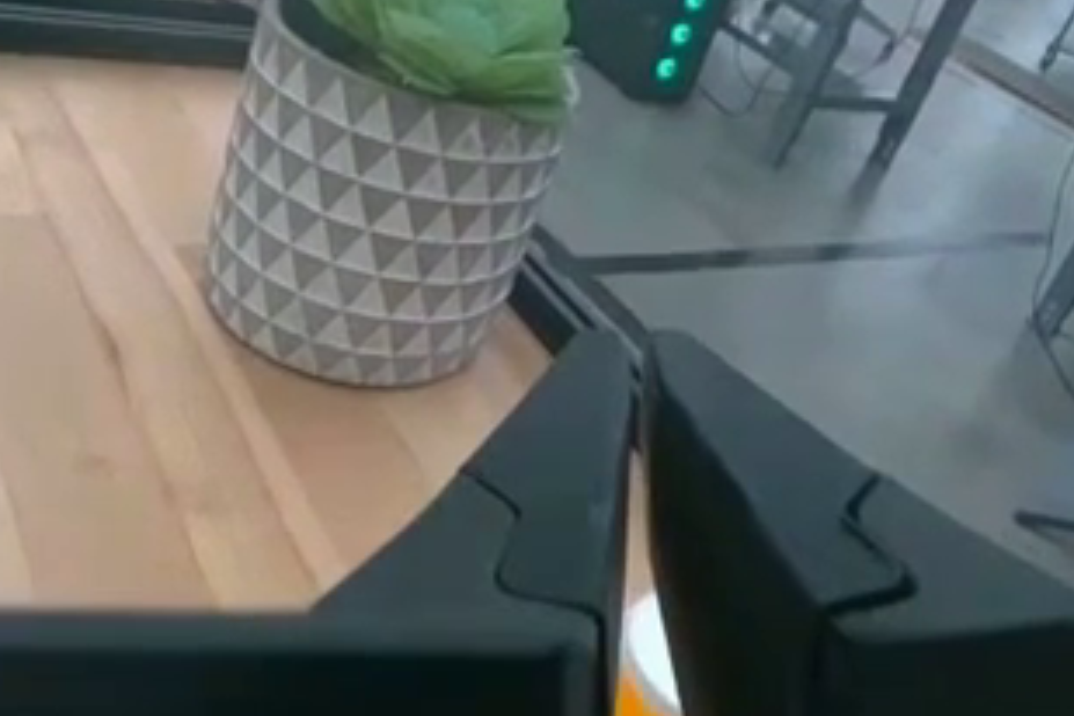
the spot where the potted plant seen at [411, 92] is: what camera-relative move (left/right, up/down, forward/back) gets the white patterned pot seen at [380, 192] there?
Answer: right 12 millimetres, up 36 millimetres, back 10 millimetres
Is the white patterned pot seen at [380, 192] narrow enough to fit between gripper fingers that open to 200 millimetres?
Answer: yes
